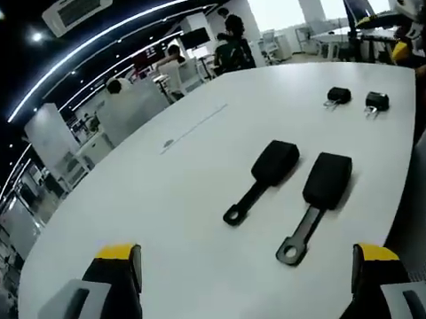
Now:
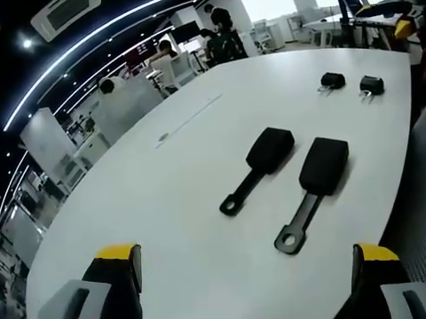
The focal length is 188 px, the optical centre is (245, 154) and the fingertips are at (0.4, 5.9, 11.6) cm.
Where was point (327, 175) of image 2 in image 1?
[330, 190]
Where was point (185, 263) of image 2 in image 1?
[185, 269]
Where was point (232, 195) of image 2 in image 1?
[236, 205]
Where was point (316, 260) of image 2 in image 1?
[317, 272]
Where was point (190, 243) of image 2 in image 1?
[191, 249]
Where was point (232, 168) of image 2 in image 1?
[237, 178]
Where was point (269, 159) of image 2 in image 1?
[274, 171]
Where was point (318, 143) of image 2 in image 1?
[322, 158]
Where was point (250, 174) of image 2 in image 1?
[255, 185]
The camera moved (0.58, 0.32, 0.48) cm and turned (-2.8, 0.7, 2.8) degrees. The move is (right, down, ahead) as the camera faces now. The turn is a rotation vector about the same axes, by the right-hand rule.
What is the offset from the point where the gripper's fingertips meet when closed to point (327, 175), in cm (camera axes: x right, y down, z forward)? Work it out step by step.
In image 1: (330, 190)
Lens distortion: small
Corrected for the turn = (330, 190) rotated by (2.8, -0.7, -2.8) degrees = (328, 176)
Disparity in x = 328 − 327 = 1 px, too small to triangulate
Estimated depth ≈ 20.9 cm
Right of the camera ≈ 9.8 cm
Down from the camera ≈ 2.6 cm
Offset = (right, down, depth) − fingertips = (9.8, 2.6, 20.9) − (0.4, 5.9, 11.6) = (9.4, -3.3, 9.3) cm
Would closing now pinch that exact spot? no
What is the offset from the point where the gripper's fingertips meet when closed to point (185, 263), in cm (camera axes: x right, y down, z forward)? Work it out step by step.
In image 1: (185, 269)
Lens distortion: too large to triangulate
Estimated depth ≈ 21.7 cm
Right of the camera ≈ -8.3 cm
Down from the camera ≈ 15.0 cm
Offset = (right, down, depth) − fingertips = (-8.3, 15.0, 21.7) − (0.4, 5.9, 11.6) = (-8.7, 9.1, 10.1) cm
Would closing now pinch that exact spot? no
